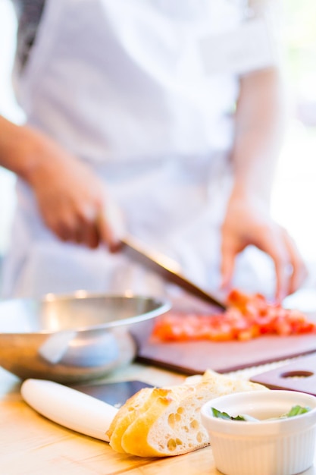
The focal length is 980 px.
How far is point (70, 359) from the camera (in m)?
0.951
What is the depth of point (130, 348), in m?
1.005
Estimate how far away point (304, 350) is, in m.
1.050
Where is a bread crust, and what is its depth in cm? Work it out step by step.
Position in the image: (170, 416)
Edge pixels: (110, 445), (258, 384)
Size in the image = sqrt((258 - 110)**2 + (445 - 384)**2) = 160 px
True size ~ 13.0 cm
Distance = focal length * true size / size in the image = 980 * 13.0 / 160 = 79.6 cm
